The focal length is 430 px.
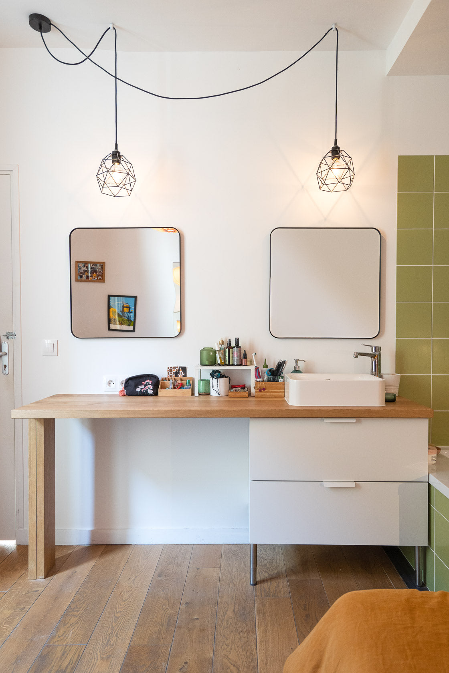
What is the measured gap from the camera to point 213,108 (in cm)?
243

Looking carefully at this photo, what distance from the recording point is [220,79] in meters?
2.42

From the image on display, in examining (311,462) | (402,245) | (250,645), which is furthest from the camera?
(402,245)

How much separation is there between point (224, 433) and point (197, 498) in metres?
0.41

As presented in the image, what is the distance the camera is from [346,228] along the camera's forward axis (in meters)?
2.41

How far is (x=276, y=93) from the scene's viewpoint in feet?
7.95

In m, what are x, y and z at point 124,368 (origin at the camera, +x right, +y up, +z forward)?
(-0.57, -0.18, 2.48)

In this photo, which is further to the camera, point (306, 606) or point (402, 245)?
point (402, 245)

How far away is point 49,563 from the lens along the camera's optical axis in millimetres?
2158

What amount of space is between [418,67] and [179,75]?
1.30 meters

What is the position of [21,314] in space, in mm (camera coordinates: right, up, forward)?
(-1155, 127, 2465)

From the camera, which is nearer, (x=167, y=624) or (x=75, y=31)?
(x=167, y=624)

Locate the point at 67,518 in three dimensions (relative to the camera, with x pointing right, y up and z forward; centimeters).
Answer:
(-90, -105, 249)

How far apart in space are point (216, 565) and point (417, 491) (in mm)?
1059

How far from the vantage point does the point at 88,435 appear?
249cm

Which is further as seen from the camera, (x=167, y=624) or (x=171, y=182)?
(x=171, y=182)

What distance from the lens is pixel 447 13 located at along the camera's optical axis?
1.91 m

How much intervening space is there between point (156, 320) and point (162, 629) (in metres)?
1.46

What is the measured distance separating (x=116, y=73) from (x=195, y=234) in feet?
3.29

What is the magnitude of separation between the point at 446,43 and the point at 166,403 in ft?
7.36

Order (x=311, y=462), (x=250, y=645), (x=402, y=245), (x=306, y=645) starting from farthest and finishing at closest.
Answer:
(x=402, y=245) > (x=311, y=462) > (x=250, y=645) > (x=306, y=645)

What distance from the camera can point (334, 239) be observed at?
94.9 inches

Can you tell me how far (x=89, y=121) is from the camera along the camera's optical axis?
2.44 metres
